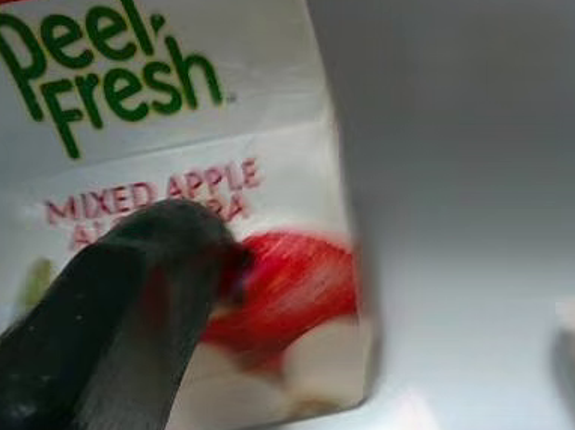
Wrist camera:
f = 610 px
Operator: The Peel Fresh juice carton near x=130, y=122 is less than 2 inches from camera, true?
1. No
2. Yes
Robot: 1. No
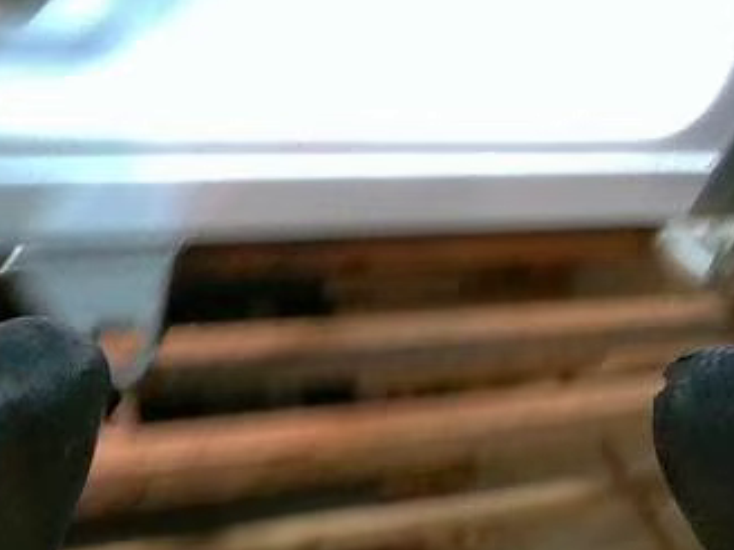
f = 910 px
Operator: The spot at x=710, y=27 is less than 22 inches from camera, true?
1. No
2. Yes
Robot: 2. Yes
